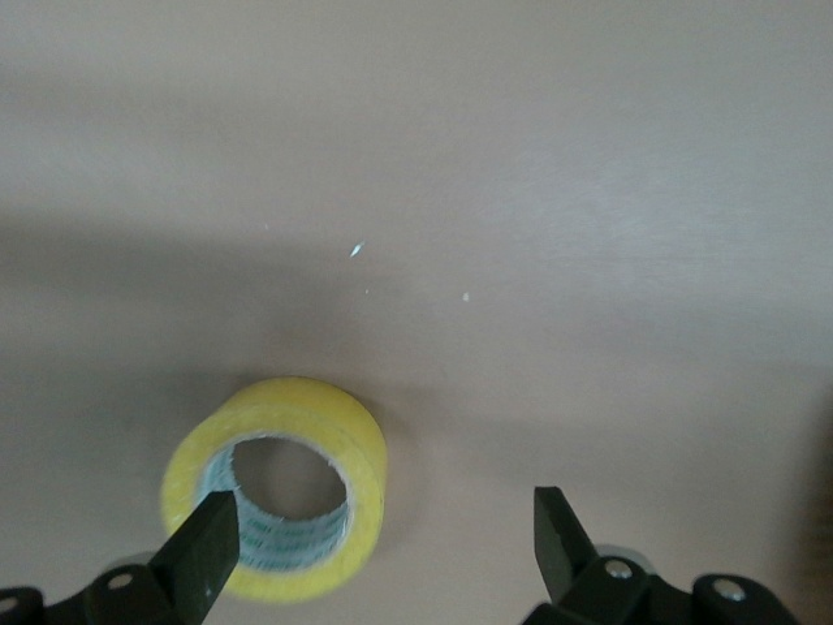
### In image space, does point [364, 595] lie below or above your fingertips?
below

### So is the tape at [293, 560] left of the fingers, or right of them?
left

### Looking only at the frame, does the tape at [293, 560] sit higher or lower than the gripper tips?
lower

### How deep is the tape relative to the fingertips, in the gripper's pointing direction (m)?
0.092

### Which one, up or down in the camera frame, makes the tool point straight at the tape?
down

